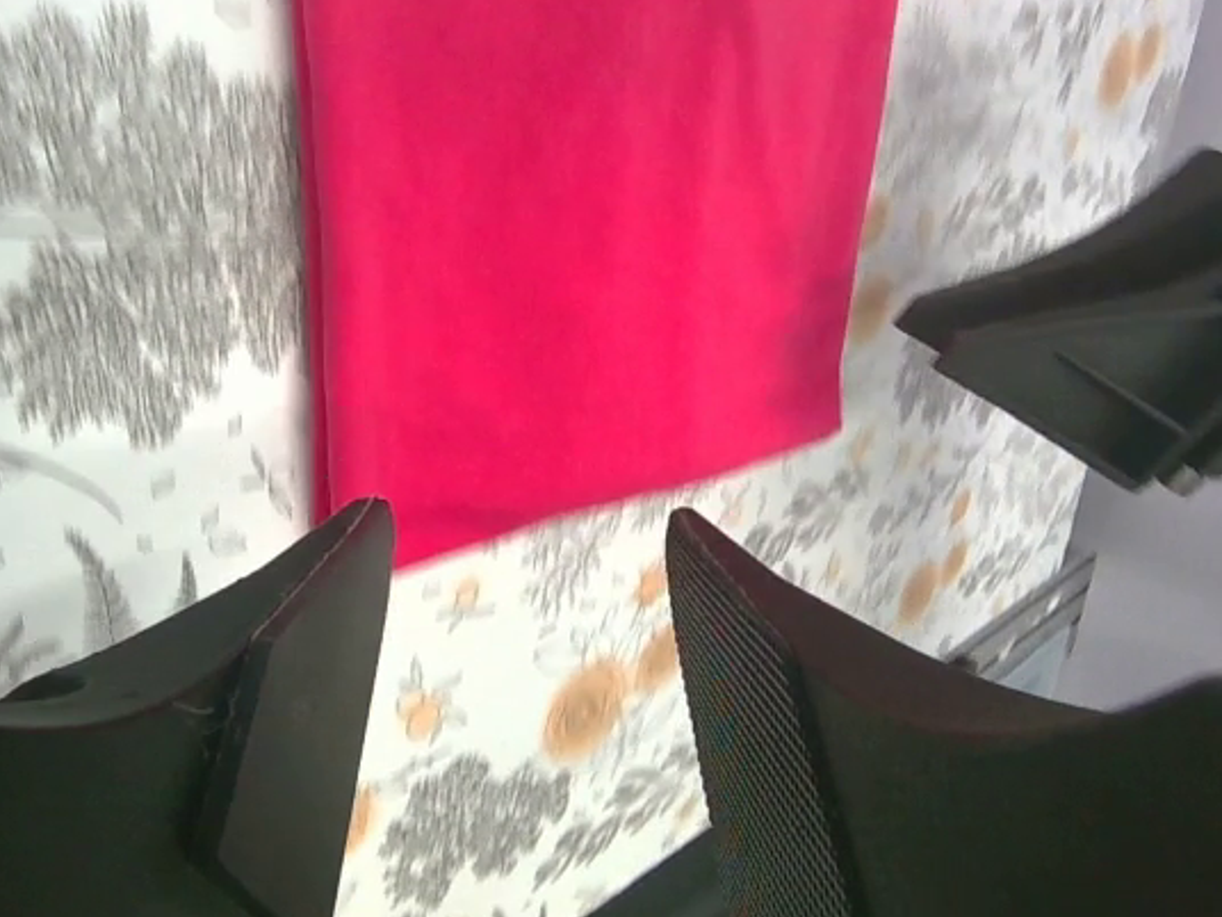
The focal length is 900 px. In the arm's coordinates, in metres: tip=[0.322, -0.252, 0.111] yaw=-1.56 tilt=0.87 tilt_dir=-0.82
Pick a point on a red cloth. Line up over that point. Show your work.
Red cloth: pixel (596, 80)
Going straight down, the gripper lands at: (267, 390)
Error right in the picture ≈ 0.094 m
Error up in the picture ≈ 0.072 m
Picture right, in the arm's axes = (cos(yaw), sin(yaw)) = (cos(-1.56), sin(-1.56)) = (0.011, -1.000)
Picture up, in the arm's axes = (-sin(yaw), cos(yaw)) = (1.000, 0.011)
Move = error right · picture right + error up · picture up = 0.094 · (0.011, -1.000) + 0.072 · (1.000, 0.011) = (0.073, -0.093) m
Target = tip + move = (0.322, -0.252) + (0.073, -0.093) = (0.395, -0.345) m
Distance to move = √(0.073² + (-0.093)²) = 0.118 m
Lined up before the move (within 0.02 m)? 0.118 ≥ 0.02, so no
